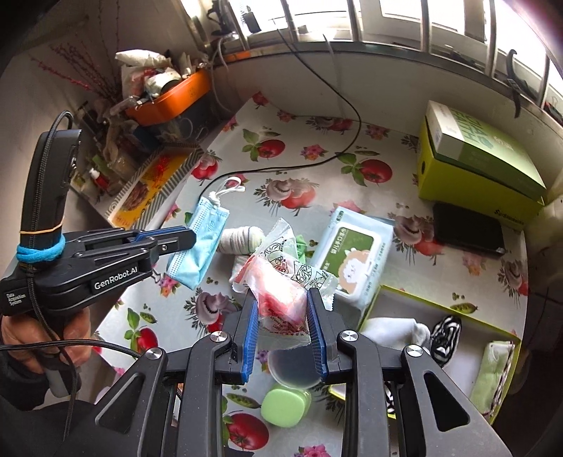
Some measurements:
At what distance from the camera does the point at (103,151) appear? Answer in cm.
Approx. 56.0 cm
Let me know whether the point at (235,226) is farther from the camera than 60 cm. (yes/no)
No
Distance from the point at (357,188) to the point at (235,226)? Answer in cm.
Approx. 23.7 cm
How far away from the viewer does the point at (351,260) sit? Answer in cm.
Approx. 24.6 cm
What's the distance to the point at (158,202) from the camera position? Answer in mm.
Approx. 491 mm
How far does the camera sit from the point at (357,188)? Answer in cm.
Approx. 37.5 cm
